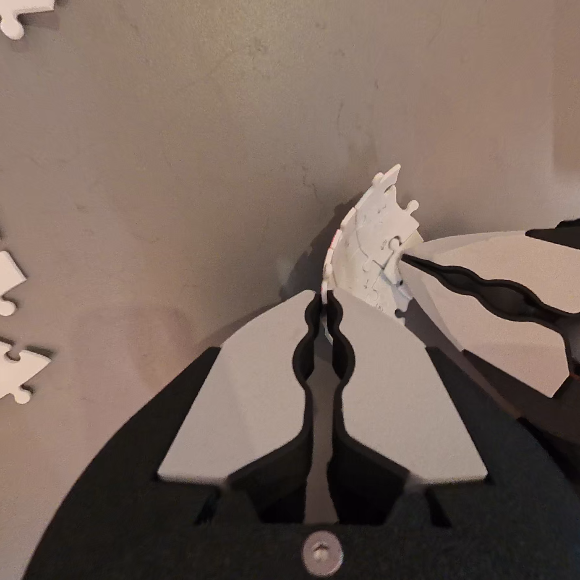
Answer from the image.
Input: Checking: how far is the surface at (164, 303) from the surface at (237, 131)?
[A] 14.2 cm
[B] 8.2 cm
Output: B
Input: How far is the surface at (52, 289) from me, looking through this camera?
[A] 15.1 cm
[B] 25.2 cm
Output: A
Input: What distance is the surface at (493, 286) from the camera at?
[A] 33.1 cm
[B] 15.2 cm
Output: B
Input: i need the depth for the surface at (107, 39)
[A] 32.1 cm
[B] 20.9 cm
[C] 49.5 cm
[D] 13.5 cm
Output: D
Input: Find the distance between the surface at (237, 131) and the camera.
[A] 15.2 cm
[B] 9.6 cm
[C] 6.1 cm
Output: A
